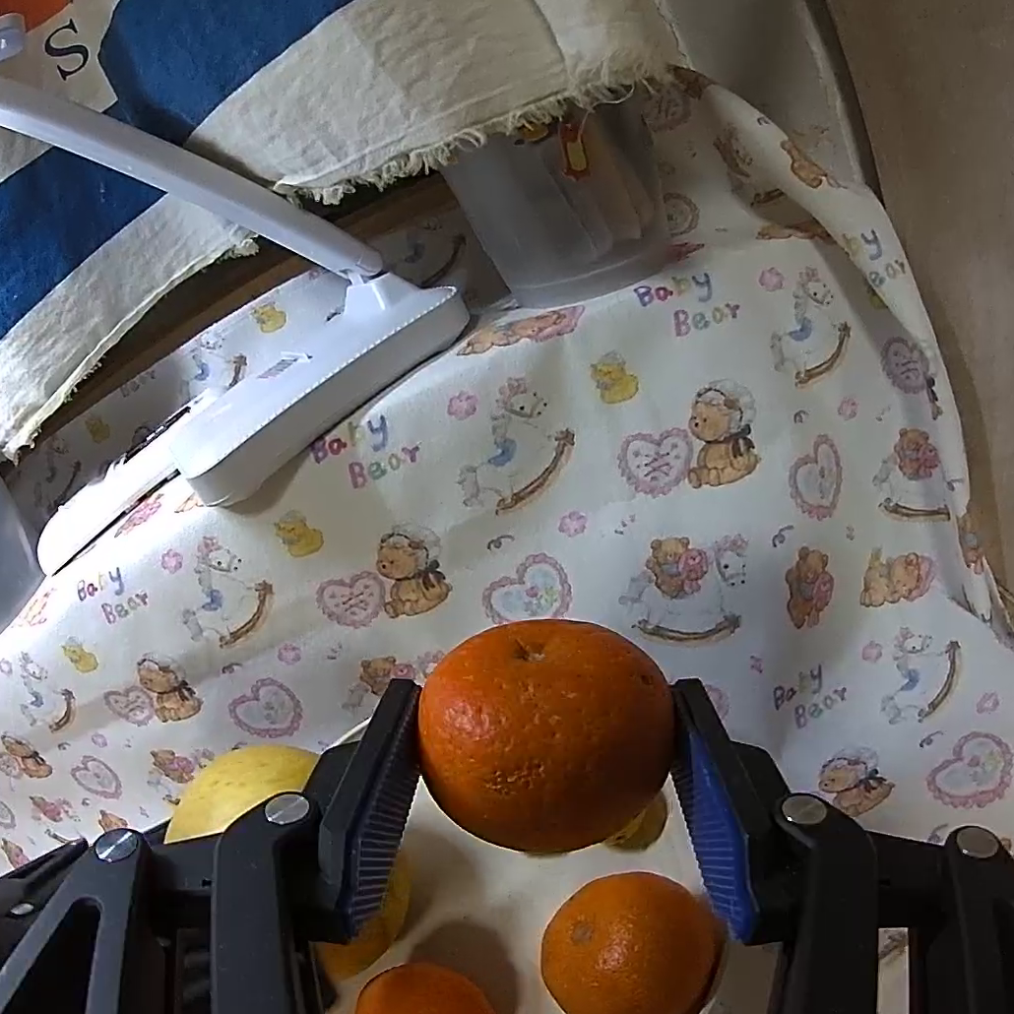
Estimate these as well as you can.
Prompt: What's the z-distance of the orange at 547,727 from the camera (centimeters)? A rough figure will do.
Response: About 9 centimeters from the camera.

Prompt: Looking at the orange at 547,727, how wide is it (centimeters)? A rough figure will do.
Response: That'd be about 5 centimeters.

